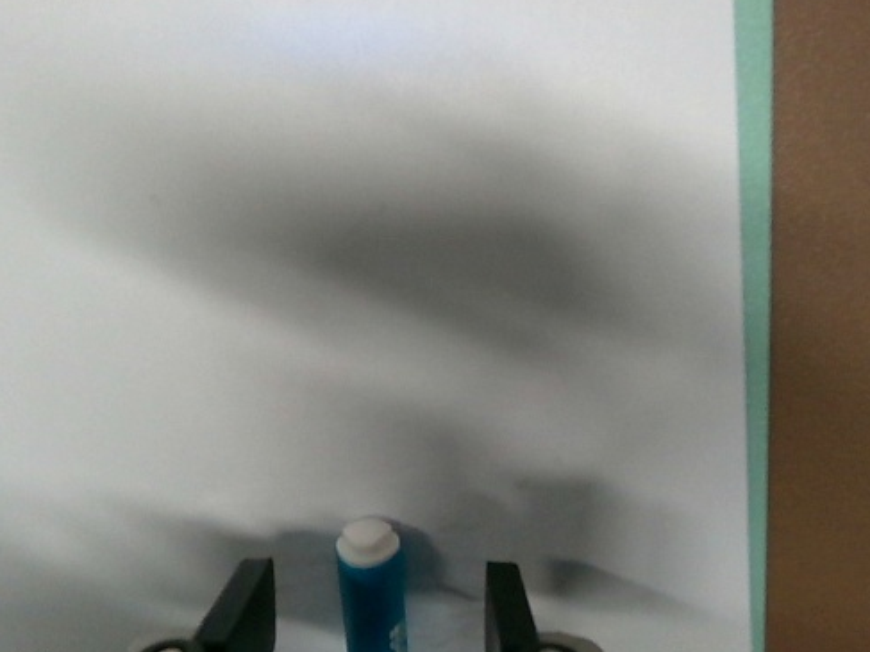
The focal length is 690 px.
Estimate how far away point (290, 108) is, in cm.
14.5
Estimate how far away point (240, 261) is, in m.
0.15
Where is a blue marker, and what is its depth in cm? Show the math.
Pixel: (372, 560)
Edge pixels: (347, 650), (406, 644)
Apparent size = sqrt((406 - 347)^2 + (650 - 644)^2) = 59 px
True size ≈ 1.4 cm
Depth = focal length * true size / apparent size = 690 * 1.4 / 59 = 16.4 cm
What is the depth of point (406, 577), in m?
0.17
